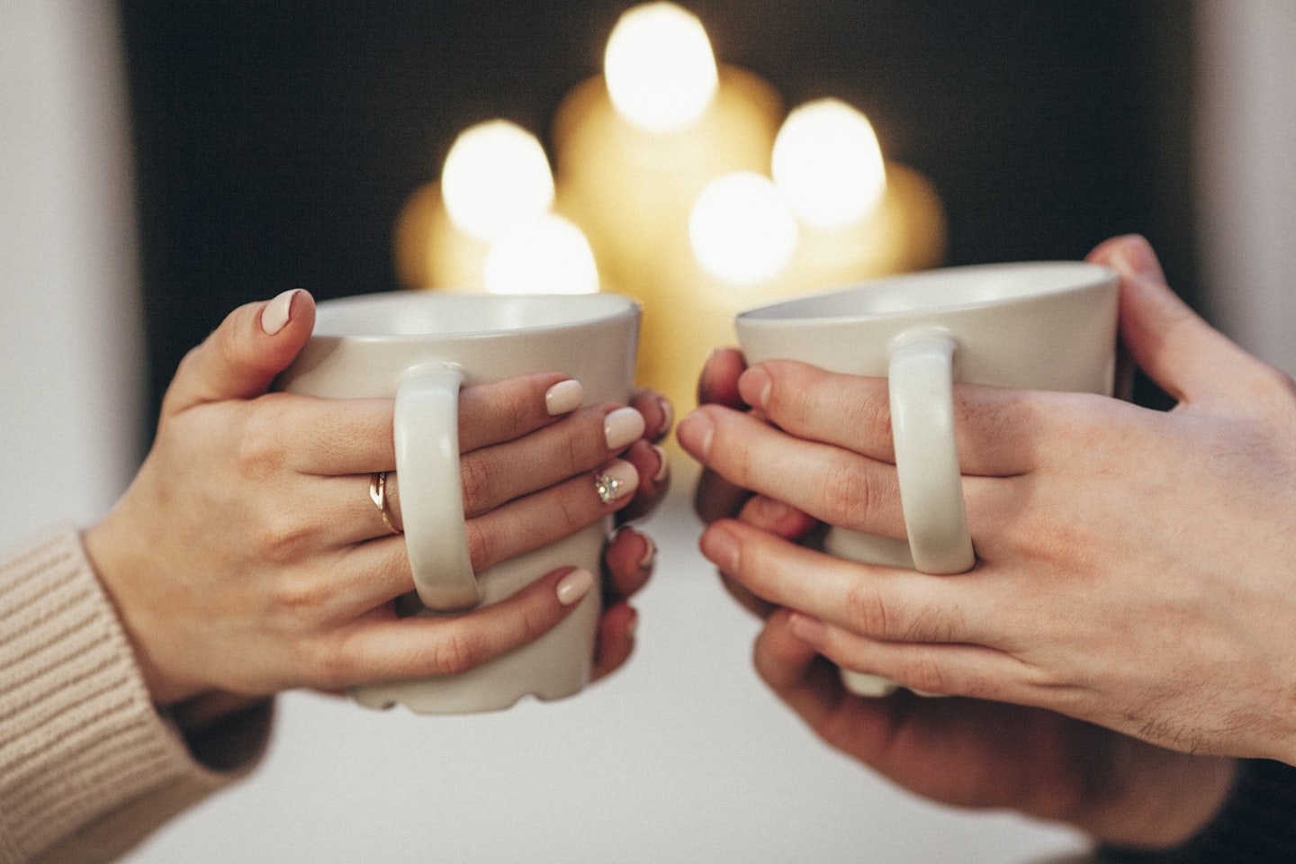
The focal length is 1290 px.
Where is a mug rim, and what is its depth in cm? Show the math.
Location: (791, 312)
Opposite edges: (736, 318), (1115, 271)
Span in the image = sqrt((1115 - 736)**2 + (318 - 271)**2) = 382 px
Real span ~ 9.4 cm
Distance = focal length * real span / span in the image = 1290 * 9.4 / 382 = 31.7 cm
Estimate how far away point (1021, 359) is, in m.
0.28
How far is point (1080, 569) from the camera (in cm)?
26.8
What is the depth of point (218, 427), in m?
0.28
